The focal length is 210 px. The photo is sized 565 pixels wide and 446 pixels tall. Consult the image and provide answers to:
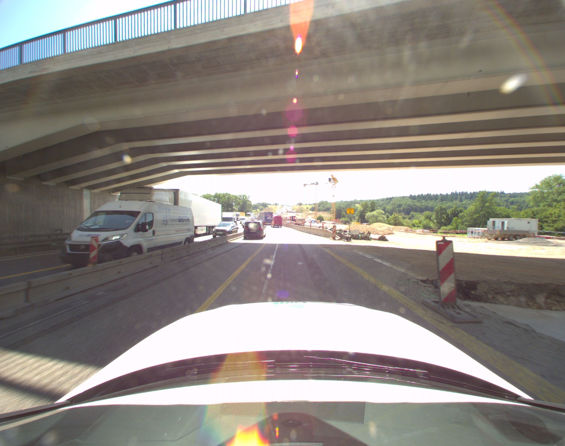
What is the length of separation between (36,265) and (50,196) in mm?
12663

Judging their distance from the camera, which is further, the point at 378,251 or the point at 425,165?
the point at 425,165

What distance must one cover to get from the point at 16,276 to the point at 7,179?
13.1m

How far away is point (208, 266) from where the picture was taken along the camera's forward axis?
733 centimetres

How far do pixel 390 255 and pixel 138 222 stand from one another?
10900 mm

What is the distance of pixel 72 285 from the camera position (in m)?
4.51

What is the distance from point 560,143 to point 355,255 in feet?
37.2

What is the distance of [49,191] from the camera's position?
15.8m

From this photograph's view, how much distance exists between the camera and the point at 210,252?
433 inches

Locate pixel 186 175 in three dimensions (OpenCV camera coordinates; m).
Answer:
(-8.98, -4.12, 19.06)

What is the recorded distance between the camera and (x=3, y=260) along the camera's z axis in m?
8.61

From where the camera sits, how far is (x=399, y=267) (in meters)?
6.95

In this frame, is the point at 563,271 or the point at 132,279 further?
the point at 563,271

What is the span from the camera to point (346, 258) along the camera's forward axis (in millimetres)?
8893

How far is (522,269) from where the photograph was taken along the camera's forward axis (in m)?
7.54

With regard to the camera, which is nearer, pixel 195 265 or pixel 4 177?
pixel 195 265

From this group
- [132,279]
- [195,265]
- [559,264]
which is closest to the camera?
[132,279]

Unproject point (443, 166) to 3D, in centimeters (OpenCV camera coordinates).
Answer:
(1076, -376, 1449)

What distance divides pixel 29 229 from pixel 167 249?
43.4 feet

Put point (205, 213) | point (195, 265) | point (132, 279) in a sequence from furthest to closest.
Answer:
point (205, 213) > point (195, 265) > point (132, 279)

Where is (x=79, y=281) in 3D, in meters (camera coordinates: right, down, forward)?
(-4.59, 1.30, 4.69)

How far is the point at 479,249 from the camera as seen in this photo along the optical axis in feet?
49.6

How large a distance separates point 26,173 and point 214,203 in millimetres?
14892
